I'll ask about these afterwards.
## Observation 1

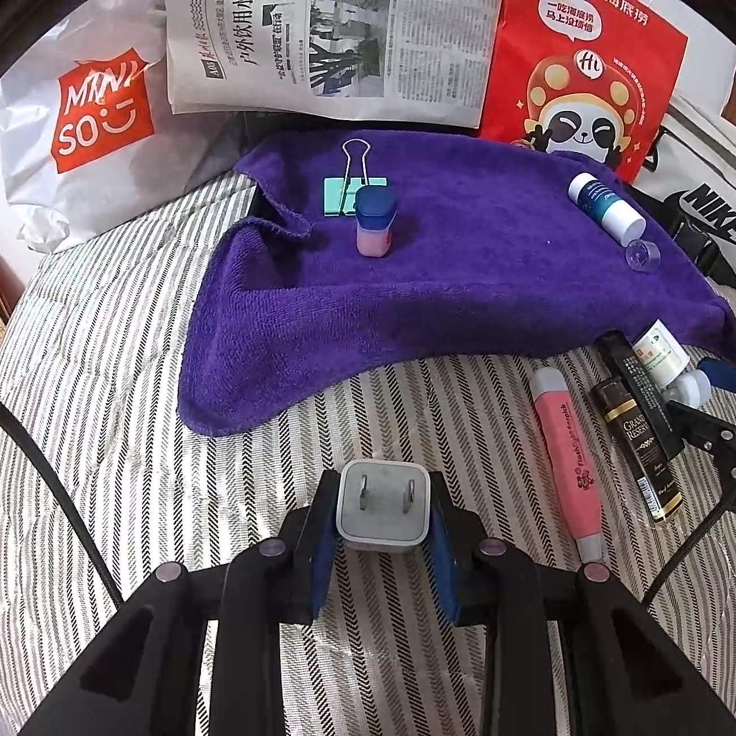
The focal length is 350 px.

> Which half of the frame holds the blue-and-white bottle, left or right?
right
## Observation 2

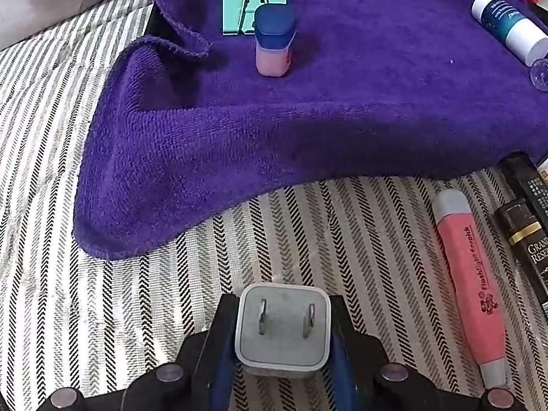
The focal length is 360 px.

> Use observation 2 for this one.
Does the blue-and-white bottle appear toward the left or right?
right
